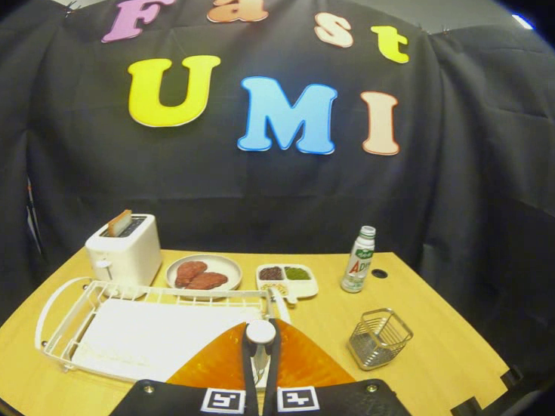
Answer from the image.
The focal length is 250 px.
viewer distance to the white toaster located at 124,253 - 41 centimetres
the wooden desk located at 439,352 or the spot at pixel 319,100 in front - the wooden desk located at 439,352
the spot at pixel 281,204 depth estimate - 87 centimetres
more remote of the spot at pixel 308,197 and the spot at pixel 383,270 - the spot at pixel 308,197
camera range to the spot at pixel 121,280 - 41 centimetres
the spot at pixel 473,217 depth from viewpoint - 75 centimetres
